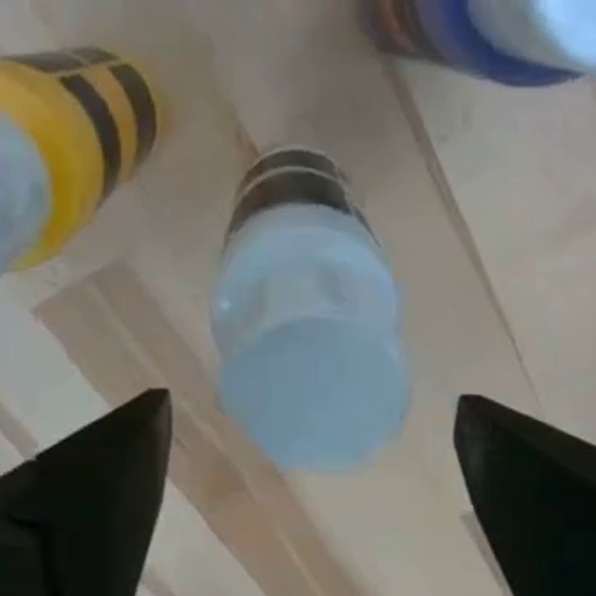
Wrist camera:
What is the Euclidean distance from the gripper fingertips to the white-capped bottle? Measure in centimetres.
3.8 centimetres
